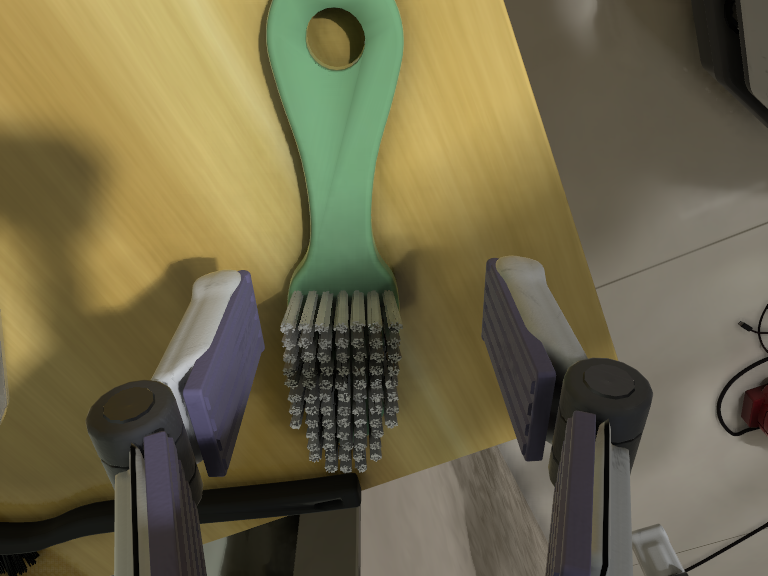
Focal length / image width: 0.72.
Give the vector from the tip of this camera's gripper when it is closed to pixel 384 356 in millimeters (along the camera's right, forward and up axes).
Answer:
(3, 43, -12)

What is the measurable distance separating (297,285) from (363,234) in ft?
0.087

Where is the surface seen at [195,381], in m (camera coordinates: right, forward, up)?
(-0.035, 0.105, -0.017)

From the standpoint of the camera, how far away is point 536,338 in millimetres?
112

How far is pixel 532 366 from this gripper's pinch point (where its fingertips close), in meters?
0.044

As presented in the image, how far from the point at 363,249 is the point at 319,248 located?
0.042 feet

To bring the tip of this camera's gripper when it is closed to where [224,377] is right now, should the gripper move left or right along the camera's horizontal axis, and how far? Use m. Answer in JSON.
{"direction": "left", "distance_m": 0.030}

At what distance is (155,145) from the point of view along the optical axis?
15.6 centimetres

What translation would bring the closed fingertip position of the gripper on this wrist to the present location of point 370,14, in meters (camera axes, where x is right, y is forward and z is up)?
(0.000, -0.003, 0.075)

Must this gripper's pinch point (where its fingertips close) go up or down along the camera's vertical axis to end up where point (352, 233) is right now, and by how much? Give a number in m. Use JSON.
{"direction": "up", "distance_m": 0.026}

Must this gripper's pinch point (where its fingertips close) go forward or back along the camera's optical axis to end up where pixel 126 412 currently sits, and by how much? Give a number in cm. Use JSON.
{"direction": "back", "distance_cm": 3.9}

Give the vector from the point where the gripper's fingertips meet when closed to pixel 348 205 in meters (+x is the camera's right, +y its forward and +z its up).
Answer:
(-0.007, 0.022, 0.033)

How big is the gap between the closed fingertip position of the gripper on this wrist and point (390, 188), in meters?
0.049

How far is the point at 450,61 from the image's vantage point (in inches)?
5.76

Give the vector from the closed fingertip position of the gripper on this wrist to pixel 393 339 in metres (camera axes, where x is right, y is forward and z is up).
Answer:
(0.006, 0.025, -0.004)

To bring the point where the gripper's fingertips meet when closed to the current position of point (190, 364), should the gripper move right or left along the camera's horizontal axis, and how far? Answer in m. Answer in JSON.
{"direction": "left", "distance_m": 0.034}

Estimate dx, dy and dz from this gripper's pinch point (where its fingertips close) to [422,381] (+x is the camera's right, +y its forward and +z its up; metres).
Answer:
(0.017, 0.068, -0.024)

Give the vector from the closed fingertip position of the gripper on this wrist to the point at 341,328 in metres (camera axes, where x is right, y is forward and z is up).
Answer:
(-0.009, 0.022, -0.001)

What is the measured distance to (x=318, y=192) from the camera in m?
0.156

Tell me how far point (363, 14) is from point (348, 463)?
0.137 meters
